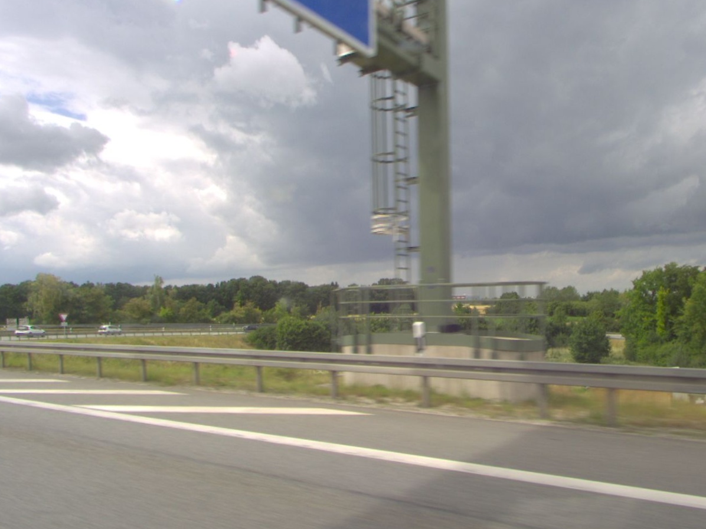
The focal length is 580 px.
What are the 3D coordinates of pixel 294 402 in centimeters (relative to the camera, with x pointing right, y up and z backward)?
(-98, -226, -991)

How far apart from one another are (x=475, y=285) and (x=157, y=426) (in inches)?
232

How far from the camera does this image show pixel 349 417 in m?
8.33

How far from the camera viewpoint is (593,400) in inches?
424

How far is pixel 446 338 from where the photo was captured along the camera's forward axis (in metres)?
11.0

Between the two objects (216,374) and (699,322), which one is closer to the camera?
(216,374)

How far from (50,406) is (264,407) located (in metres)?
3.60

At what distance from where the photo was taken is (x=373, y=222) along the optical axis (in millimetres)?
12767

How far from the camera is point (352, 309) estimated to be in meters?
12.3

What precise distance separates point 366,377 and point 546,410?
4.23 meters

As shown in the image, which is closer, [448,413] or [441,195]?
[448,413]

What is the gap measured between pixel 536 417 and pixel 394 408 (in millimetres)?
2353

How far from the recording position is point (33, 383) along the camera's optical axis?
1362 centimetres

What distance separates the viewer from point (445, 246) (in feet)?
39.1

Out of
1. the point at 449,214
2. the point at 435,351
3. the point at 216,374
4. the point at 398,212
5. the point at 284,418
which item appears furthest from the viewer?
the point at 216,374

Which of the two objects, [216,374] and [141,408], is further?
[216,374]

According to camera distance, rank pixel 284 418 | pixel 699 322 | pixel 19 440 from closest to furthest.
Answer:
1. pixel 19 440
2. pixel 284 418
3. pixel 699 322

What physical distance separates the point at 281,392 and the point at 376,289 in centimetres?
348

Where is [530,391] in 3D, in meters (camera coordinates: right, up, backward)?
(3.26, -2.25, -10.25)

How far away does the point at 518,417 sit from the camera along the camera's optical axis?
27.2 feet

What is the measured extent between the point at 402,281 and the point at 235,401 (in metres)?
4.33

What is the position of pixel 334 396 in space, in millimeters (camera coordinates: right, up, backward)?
(-313, -2310, -10557)

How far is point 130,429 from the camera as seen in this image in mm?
7875
